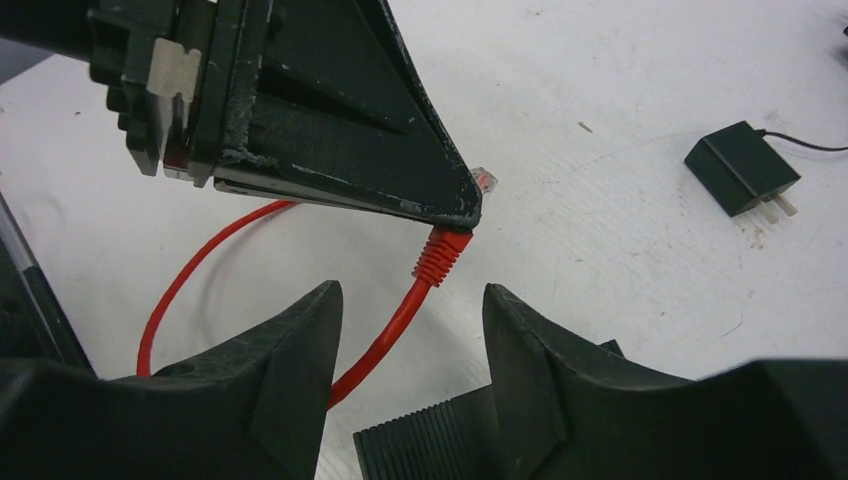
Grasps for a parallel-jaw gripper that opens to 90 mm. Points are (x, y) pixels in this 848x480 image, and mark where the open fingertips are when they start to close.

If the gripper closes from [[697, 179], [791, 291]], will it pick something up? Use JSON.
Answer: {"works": false, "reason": "finger_hits_object"}

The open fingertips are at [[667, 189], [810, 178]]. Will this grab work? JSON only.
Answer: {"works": true}

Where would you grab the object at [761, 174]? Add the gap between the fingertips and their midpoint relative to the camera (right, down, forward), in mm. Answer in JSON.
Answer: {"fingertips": [[709, 124], [761, 236]], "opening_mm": 86, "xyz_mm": [200, -40, 275]}

